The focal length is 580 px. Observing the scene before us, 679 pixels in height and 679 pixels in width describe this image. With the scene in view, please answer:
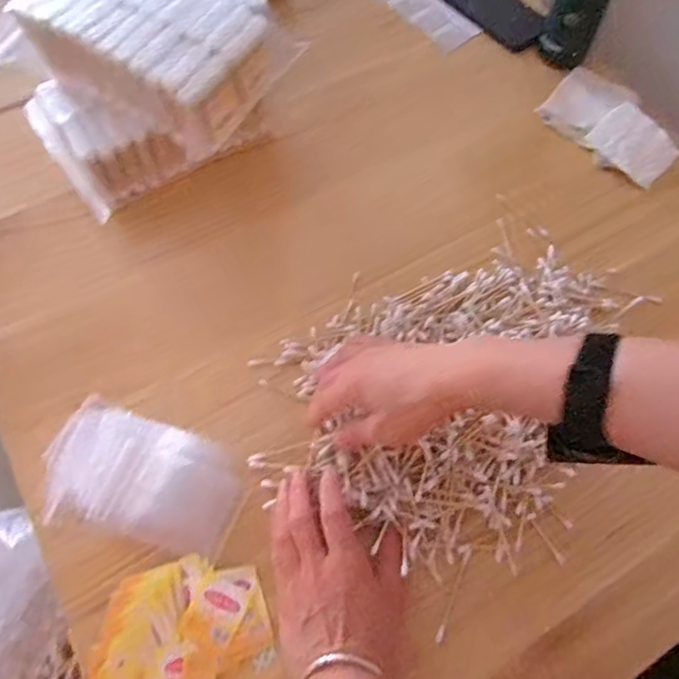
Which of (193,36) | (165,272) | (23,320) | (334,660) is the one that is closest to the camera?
(334,660)

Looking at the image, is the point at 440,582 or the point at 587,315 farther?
the point at 587,315

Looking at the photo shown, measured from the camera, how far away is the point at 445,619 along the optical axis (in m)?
0.43

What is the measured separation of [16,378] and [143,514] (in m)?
0.18

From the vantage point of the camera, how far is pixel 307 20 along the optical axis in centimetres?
69.3

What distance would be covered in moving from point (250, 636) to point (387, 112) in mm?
569

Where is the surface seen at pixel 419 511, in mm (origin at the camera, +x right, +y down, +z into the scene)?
(63, 134, 460)

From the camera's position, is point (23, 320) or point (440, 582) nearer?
point (440, 582)

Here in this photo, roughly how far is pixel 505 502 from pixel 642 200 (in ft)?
1.21

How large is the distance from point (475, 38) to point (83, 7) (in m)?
0.42

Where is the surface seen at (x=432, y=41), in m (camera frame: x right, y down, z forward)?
(0.112, -0.361, 0.676)

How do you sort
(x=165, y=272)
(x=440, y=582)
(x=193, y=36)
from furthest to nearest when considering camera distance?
(x=165, y=272) → (x=193, y=36) → (x=440, y=582)

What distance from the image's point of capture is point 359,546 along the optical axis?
17.14 inches

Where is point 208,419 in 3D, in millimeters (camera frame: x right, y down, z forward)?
(-137, 84, 630)

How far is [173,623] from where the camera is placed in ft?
1.45

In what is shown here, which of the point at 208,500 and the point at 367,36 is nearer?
the point at 208,500

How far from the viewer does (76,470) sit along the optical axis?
0.48 meters

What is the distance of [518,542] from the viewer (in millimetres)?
453

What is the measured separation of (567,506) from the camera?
0.45 m

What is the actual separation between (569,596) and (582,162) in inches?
17.75

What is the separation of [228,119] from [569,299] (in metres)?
0.35

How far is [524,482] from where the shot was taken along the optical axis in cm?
46.2

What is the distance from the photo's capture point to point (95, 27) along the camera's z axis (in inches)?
19.08
